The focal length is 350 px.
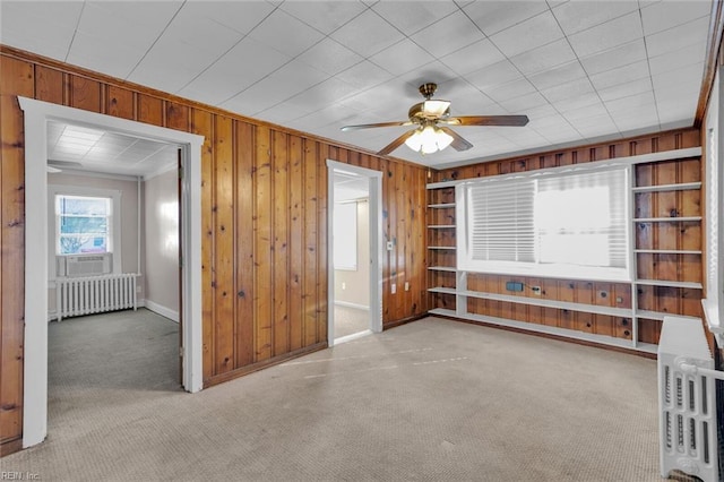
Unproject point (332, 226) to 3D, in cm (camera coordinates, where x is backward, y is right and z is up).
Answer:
(-410, -35, 17)

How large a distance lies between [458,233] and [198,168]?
146 inches

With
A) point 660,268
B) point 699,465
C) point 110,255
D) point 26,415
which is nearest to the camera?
point 699,465

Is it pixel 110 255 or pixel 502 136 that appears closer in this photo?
pixel 502 136

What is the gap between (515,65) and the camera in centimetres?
229

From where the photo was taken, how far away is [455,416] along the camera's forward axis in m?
2.51

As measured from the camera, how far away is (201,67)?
231 centimetres

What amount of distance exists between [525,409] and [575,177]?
3.00m

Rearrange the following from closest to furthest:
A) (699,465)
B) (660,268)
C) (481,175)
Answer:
1. (699,465)
2. (660,268)
3. (481,175)

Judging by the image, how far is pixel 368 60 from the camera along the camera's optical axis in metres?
2.22

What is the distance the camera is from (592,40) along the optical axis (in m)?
2.02

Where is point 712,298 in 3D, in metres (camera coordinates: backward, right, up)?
(-2.37, 2.37, -0.39)

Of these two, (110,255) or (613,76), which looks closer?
(613,76)

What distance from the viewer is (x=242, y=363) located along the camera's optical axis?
3281 millimetres

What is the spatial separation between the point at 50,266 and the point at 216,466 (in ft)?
18.1

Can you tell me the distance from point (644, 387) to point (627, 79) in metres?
2.51

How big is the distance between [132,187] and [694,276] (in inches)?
324

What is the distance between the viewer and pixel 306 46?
2.06 meters

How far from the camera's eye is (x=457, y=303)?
17.1 ft

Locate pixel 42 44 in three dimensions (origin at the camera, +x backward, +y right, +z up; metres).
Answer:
(-2.03, -1.86, 1.14)

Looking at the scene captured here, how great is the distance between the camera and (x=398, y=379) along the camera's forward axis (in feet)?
10.4

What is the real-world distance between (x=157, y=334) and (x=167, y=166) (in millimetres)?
2584

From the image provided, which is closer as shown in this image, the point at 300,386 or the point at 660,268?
the point at 300,386
